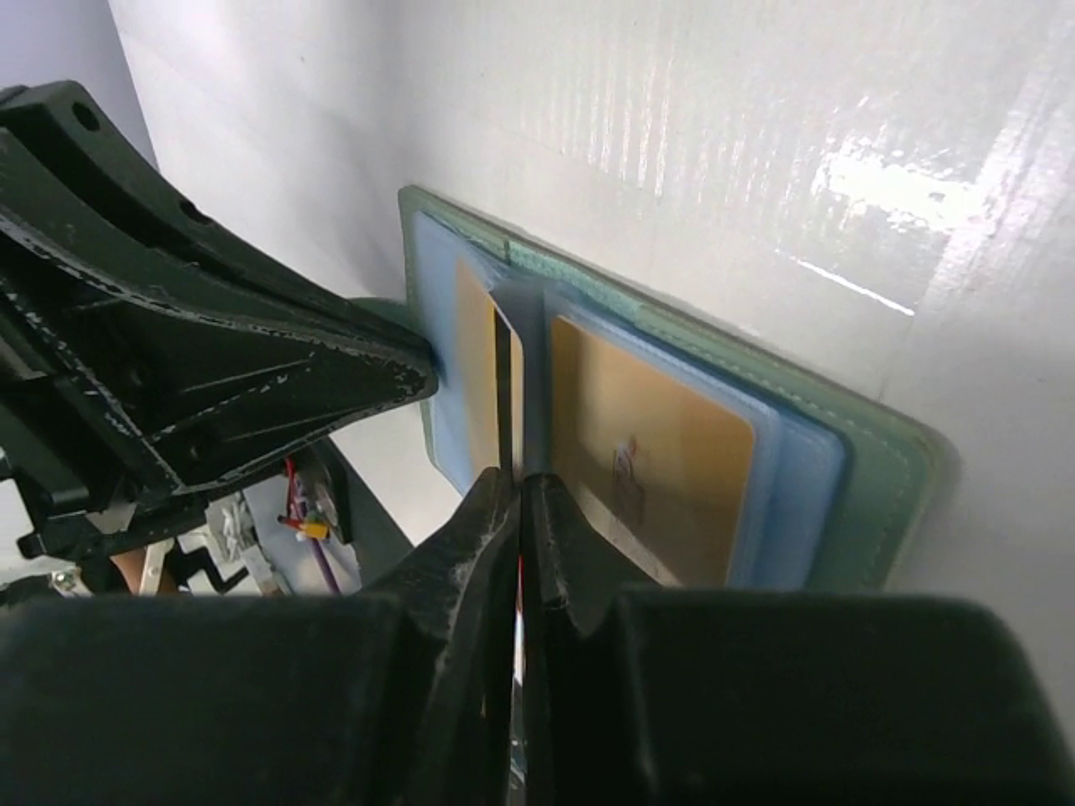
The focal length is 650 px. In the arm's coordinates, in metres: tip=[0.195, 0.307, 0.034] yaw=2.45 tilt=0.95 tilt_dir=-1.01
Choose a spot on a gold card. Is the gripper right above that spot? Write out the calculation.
Gold card: at (650, 457)
Going straight down, the gripper lands at: (566, 455)
Error right in the image ≈ 0.025 m
Error up in the image ≈ 0.017 m
Image right, in the arm's axes = (cos(yaw), sin(yaw)) = (cos(2.45), sin(2.45)) = (-0.770, 0.638)
Image up, in the arm's axes = (-sin(yaw), cos(yaw)) = (-0.638, -0.770)
Move = error right × image right + error up × image up = 0.025 × (-0.770, 0.638) + 0.017 × (-0.638, -0.770) = (-0.030, 0.003) m
Target = tip + move = (0.195, 0.307) + (-0.030, 0.003) = (0.165, 0.310) m
Length of the move = √((-0.030)² + 0.003²) = 0.030 m
Lined up (within 0.02 m)? 0.030 ≥ 0.02, so no
